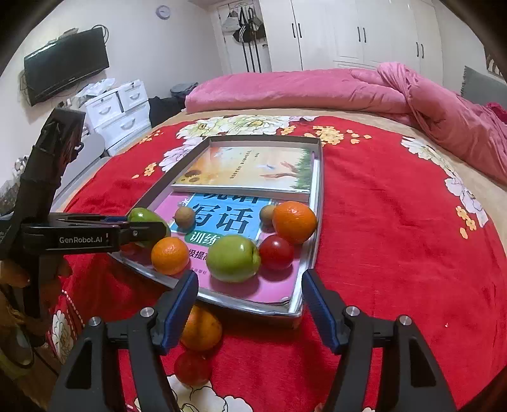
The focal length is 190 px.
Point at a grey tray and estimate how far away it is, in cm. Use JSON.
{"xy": [318, 202], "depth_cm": 19.7}
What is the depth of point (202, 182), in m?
0.275
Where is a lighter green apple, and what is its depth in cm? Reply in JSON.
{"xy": [233, 258], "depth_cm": 14.2}
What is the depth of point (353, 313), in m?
0.067
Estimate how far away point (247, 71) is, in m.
2.591
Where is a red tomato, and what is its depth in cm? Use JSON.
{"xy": [275, 251], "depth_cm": 15.9}
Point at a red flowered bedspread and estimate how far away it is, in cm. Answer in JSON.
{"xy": [396, 227], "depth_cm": 17.9}
